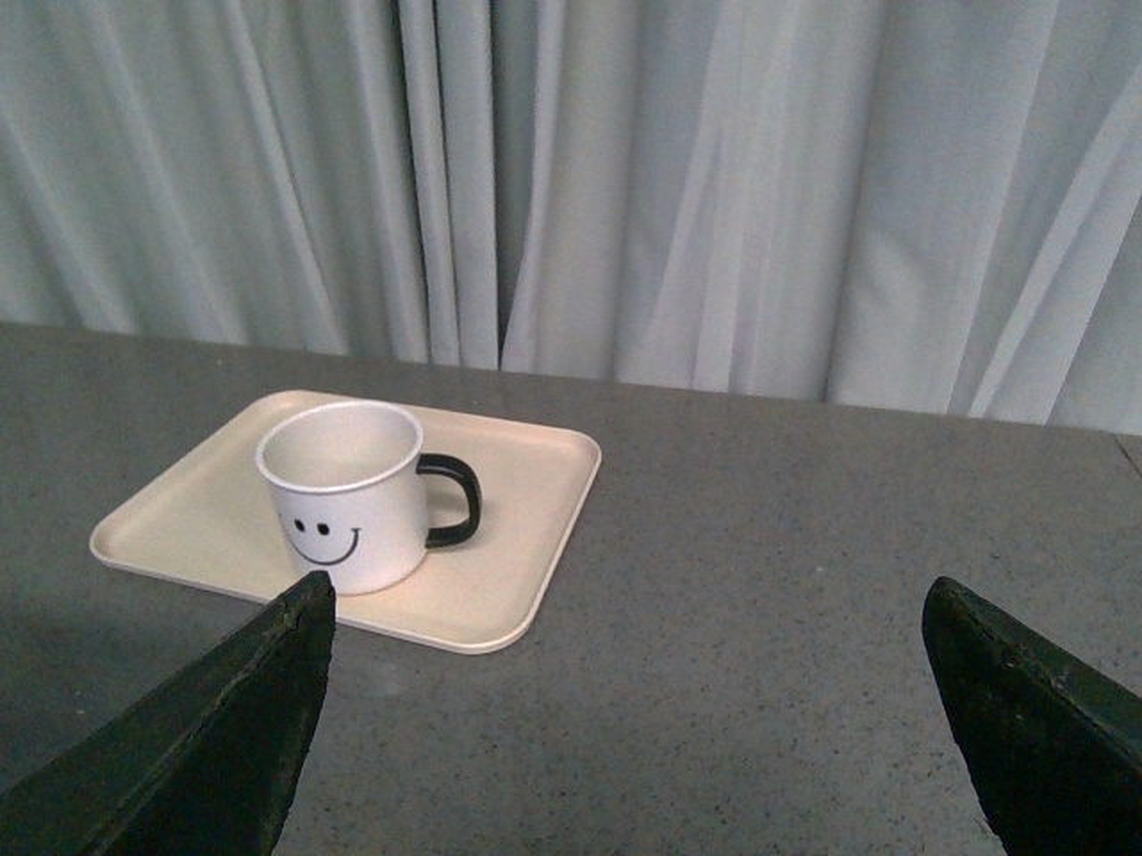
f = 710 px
> is the mug thinner than 20 cm across
yep
